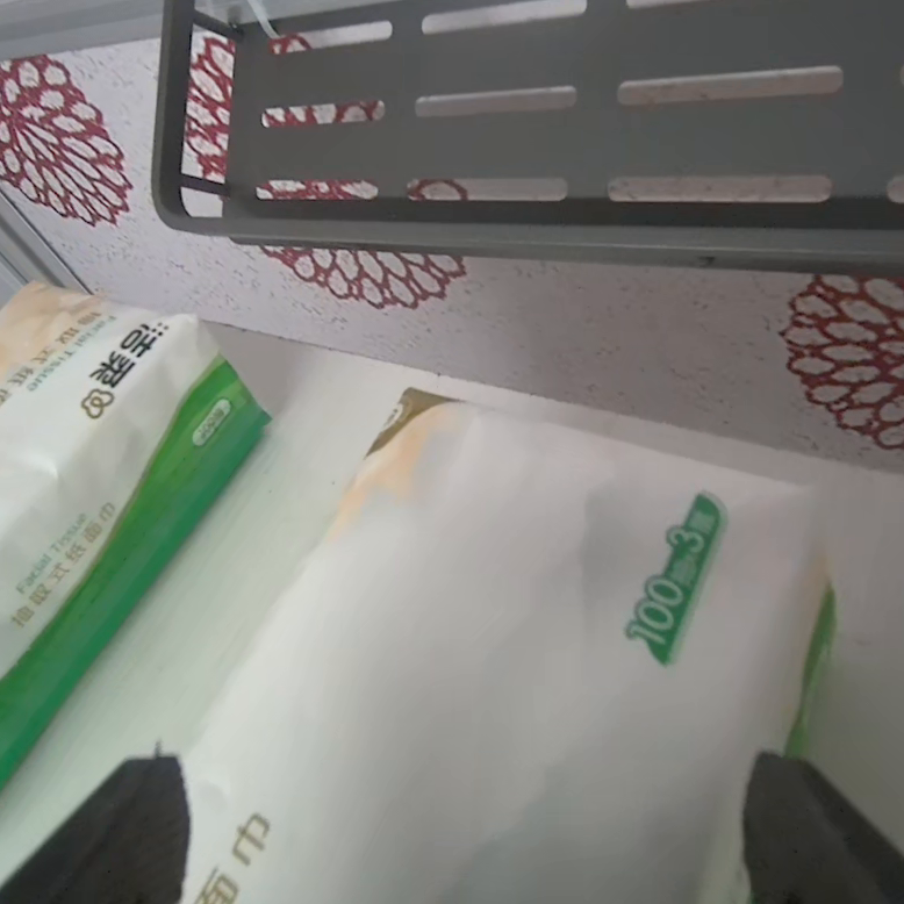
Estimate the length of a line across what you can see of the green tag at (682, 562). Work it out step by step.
Physical size ≈ 2.5 cm
Endpoints: (647, 646), (711, 496)
Apparent size = sqrt((711 - 647)^2 + (646 - 496)^2) = 163 px
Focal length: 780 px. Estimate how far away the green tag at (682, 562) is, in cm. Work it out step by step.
Depth = focal length * physical size / apparent size = 780 * 2.5 / 163 = 12.0 cm
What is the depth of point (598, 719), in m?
0.11
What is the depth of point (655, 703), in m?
0.11
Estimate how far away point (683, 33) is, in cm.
27.1
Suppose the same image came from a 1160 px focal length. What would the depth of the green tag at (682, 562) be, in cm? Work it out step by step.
Depth = focal length * physical size / apparent size = 1160 * 2.5 / 163 = 17.8 cm
